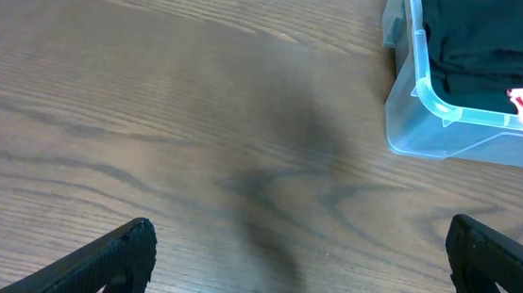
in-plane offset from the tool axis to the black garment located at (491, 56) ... 18.0 centimetres to the right; 0.4 centimetres up
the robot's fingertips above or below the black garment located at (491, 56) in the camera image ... below
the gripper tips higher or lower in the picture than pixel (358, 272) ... higher
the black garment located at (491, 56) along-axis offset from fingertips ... 20.9 centimetres
